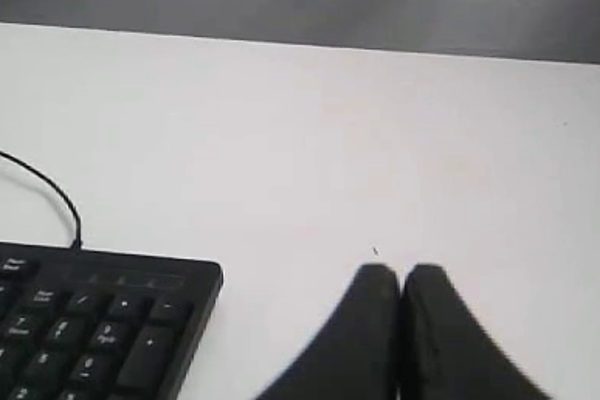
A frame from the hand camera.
(1) At what distance from the camera does the keyboard at pixel (34, 340) appear?
Solution: 33.2 cm
(2) How far apart sideways are the gripper tips and the keyboard at pixel (34, 340), and in what direction?
Solution: Left 15.3 cm
